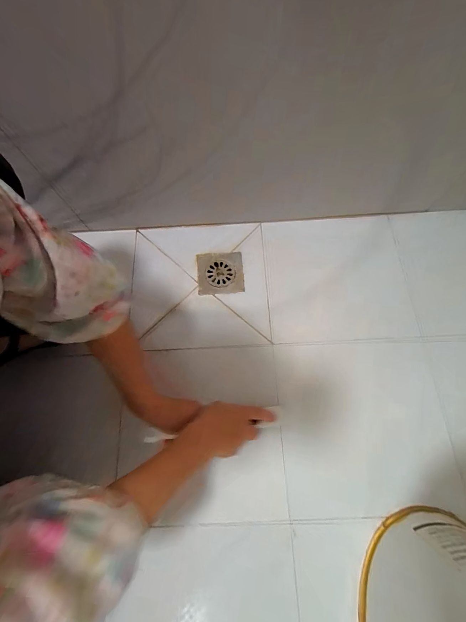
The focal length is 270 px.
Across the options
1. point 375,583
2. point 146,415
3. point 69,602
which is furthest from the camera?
point 375,583

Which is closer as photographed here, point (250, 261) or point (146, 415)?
point (146, 415)

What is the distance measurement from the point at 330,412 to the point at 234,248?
0.40m

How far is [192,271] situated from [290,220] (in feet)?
0.85

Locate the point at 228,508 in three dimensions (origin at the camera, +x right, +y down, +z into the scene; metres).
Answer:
(-0.008, 0.331, 0.449)

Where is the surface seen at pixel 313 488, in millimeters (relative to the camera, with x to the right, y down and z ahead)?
(139, 305, 462)

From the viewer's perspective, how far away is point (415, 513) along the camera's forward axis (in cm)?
43.7

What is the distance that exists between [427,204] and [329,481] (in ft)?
2.04

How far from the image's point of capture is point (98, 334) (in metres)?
0.32

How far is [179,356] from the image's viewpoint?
54.3 cm

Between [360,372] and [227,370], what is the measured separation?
0.26 m

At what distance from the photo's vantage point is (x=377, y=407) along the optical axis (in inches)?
19.89

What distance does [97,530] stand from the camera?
0.22 meters

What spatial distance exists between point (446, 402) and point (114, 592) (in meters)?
0.57

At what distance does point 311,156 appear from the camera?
18.53 inches

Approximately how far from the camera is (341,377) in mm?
523

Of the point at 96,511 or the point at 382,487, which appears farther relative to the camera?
the point at 382,487

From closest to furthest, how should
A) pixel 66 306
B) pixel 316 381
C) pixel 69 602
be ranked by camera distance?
pixel 69 602 → pixel 66 306 → pixel 316 381

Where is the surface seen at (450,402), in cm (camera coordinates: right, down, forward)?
(40.4, 16.9, 49.6)

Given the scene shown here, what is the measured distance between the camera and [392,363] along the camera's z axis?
521 millimetres

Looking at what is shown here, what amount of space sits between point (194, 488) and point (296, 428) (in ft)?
0.69

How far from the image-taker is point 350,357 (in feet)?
1.74

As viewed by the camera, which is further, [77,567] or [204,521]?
[204,521]
